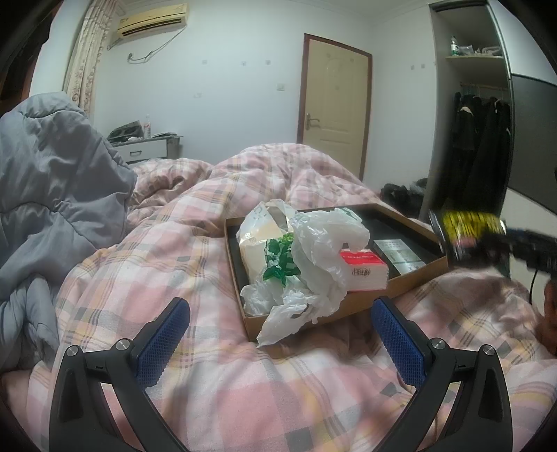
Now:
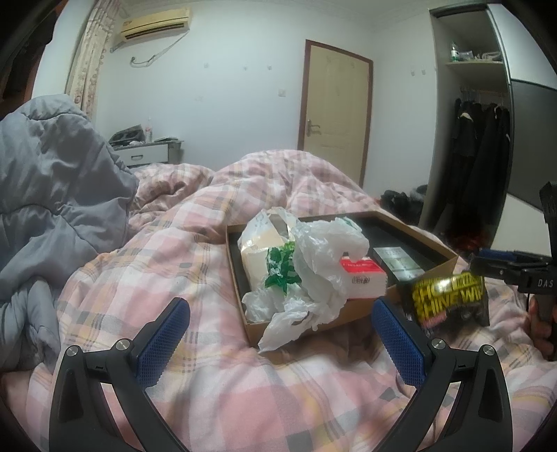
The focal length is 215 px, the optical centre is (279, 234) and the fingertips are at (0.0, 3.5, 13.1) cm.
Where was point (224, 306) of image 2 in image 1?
[222, 300]
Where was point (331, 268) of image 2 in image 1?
[331, 260]
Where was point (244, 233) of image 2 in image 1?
[242, 225]
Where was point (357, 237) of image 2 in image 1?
[357, 228]
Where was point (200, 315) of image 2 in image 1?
[198, 309]
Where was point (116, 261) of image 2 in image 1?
[114, 256]
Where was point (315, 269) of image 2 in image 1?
[315, 261]
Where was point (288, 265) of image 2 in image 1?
[287, 256]
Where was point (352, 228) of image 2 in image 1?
[352, 218]
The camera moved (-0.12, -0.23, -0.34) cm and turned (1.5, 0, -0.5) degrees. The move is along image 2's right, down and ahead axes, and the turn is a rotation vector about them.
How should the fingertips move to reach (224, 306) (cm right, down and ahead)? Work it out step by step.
Same point in image 1: (222, 300)
Lens distortion: small
Corrected for the turn = (222, 300) rotated by (-1.5, 0, 0.5) degrees = (221, 306)
Parallax in x = 221 - 224 = -3 px, too small to triangulate
Depth ~ 19.0 cm
Right of the camera ~ -5.3 cm
Down from the camera ~ 6.8 cm
From the fingertips = (right, down, depth) - fingertips = (-5.3, 6.8, 19.0) - (0.0, 3.5, 13.1) = (-5.3, 3.3, 5.9) cm
Would closing now pinch that exact spot? no
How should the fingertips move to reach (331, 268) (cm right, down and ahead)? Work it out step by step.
Same point in image 1: (331, 260)
Lens distortion: small
Corrected for the turn = (331, 260) rotated by (-1.5, 0, 0.5) degrees = (331, 266)
Parallax in y = 266 - 268 = -2 px, too small to triangulate
Depth ~ 14.3 cm
Right of the camera = (x - centre x) * depth / focal length = (331 - 279) * 14.3 / 215 = 3.5 cm
Down from the camera = (y - centre y) * depth / focal length = (268 - 234) * 14.3 / 215 = 2.3 cm
From the fingertips = (right, down, depth) - fingertips = (3.5, 2.3, 14.3) - (0.0, 3.5, 13.1) = (3.5, -1.2, 1.2) cm
Would closing now pinch that exact spot? maybe
